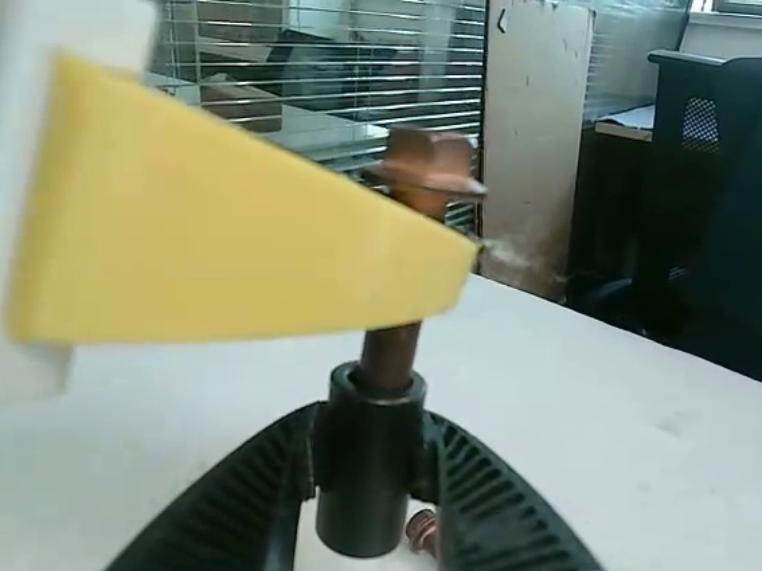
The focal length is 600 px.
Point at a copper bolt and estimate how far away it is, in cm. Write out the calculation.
Location: (421, 531)
Edge pixels: (421, 511), (421, 551)
Size in pixels = 551 - 511 = 40 px
Actual size ~ 1.6 cm
Depth = focal length * actual size / size in pixels = 600 * 1.6 / 40 = 24.0 cm
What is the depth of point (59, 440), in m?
0.312
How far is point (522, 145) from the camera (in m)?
1.413
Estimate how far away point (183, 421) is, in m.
0.332
